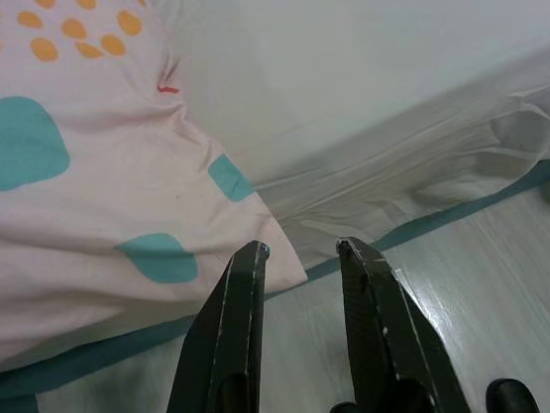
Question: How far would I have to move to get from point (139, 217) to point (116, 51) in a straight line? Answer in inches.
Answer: 4.2 inches

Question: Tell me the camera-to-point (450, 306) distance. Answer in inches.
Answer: 26.6 inches

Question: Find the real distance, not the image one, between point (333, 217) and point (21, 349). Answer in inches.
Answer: 10.9 inches

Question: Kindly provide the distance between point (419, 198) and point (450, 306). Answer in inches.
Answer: 11.8 inches

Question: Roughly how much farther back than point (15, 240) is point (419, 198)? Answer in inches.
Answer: 10.5 inches

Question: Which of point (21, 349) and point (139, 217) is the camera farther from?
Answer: point (21, 349)

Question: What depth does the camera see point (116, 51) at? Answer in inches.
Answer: 9.7 inches

